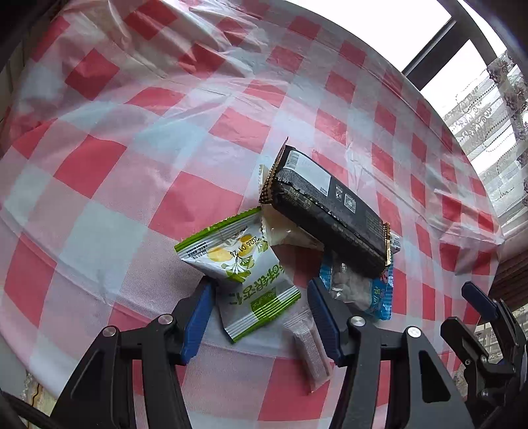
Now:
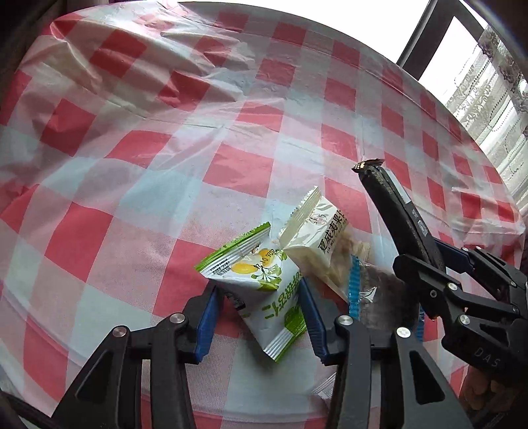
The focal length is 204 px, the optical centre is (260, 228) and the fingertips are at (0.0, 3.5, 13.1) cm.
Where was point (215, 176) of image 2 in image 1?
[219, 131]
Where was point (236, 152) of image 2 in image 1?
[239, 116]
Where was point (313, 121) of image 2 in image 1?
[311, 105]
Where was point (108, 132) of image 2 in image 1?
[128, 85]
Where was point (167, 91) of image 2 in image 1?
[186, 58]
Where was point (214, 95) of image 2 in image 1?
[227, 69]
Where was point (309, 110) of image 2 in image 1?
[308, 95]
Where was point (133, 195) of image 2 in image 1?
[146, 133]
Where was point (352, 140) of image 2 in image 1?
[343, 127]
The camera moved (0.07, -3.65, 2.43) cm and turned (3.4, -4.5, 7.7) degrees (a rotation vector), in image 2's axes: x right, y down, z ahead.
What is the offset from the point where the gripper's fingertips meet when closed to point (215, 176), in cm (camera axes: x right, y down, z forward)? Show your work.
In image 1: (219, 131)
Lens distortion: too large to triangulate
Depth by eye: about 17.0 cm
Right of the camera: about -3.9 cm
Down from the camera: about -4.5 cm
Offset = (right, down, depth) - fingertips = (-3.9, -4.5, 17.0) - (0.0, 3.5, 13.1) = (-3.9, -8.0, 3.9) cm
Between the fingers? no
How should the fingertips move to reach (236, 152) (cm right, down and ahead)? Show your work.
In image 1: (239, 116)
Lens distortion: too large to triangulate
Depth by eye: about 19.0 cm
Right of the camera: about -2.4 cm
Down from the camera: about -7.4 cm
Offset = (right, down, depth) - fingertips = (-2.4, -7.4, 19.0) - (0.0, 3.5, 13.1) = (-2.4, -10.9, 5.9) cm
Between the fingers? no
